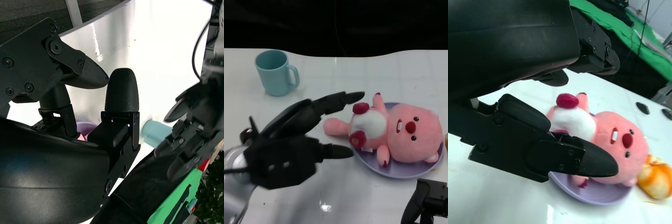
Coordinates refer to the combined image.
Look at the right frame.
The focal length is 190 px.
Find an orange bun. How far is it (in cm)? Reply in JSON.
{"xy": [657, 178], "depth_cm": 37.3}
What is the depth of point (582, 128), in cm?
27.9
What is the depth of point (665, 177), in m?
0.378
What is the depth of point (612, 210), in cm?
31.6
